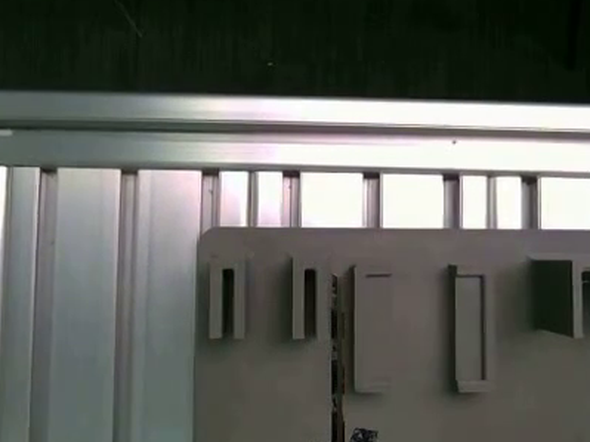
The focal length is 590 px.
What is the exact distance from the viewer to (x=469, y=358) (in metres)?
0.268

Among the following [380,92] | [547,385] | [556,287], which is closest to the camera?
[556,287]

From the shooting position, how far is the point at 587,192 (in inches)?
11.42

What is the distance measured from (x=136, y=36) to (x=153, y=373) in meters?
0.964

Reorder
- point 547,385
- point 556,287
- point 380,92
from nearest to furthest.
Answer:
point 556,287 → point 547,385 → point 380,92

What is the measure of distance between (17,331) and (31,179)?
73 mm

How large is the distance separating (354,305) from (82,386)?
0.442 ft

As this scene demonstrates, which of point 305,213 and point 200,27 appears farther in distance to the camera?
point 200,27

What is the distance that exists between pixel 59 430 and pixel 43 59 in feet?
3.259

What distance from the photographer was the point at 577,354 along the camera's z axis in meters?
0.279

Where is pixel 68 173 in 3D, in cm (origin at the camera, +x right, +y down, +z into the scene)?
(-10.9, -2.3, 28.3)

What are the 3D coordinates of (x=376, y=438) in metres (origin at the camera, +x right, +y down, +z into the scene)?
(0.038, 0.101, 0.270)

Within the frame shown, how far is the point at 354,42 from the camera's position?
1.116 m

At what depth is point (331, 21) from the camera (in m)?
1.118

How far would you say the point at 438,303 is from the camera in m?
0.278

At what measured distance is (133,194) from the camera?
287 millimetres

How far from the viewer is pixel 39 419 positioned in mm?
277

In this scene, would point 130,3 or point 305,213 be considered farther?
point 130,3

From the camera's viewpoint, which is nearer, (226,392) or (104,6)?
(226,392)

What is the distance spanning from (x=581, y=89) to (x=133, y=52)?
2.829 ft

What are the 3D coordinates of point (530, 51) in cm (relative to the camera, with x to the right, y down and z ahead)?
(45.4, -32.8, 111.8)

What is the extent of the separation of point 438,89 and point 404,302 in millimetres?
910

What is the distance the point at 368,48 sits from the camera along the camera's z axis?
111.5 cm
